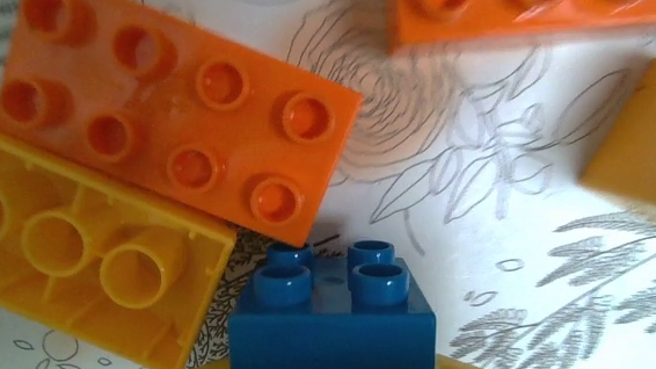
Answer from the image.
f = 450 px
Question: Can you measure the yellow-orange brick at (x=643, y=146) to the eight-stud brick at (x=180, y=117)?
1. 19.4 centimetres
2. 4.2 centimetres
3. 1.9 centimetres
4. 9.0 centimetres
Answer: 4

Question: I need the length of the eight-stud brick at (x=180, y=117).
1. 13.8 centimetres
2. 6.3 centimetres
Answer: 2

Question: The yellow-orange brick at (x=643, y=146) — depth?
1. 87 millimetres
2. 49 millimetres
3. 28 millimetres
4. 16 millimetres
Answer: 1

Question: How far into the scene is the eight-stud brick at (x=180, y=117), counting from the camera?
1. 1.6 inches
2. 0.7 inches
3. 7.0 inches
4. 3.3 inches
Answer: 4

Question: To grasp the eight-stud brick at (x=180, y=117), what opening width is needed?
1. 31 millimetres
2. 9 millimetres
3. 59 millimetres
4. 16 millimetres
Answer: 1

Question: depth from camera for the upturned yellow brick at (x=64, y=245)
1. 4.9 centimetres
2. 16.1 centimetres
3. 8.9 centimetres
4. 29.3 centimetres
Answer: 3

